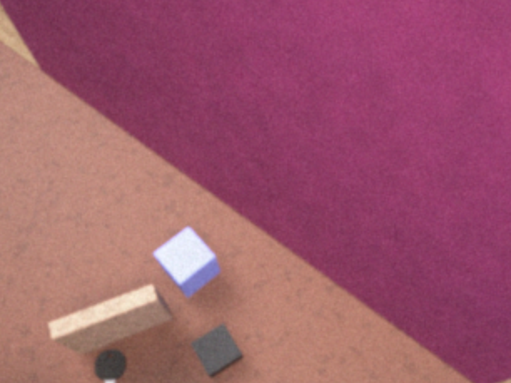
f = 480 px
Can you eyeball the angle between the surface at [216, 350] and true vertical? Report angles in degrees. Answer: 90°
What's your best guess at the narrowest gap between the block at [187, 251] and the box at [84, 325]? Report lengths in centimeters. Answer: 1.7 centimetres
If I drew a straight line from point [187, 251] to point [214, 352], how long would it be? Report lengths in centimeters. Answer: 9.1 centimetres
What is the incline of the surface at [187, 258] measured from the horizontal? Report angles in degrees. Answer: 0°
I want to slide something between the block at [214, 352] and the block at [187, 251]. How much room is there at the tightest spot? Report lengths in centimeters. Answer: 4.4 centimetres
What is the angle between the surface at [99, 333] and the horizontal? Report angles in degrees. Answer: 90°
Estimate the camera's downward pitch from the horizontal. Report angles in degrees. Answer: 60°
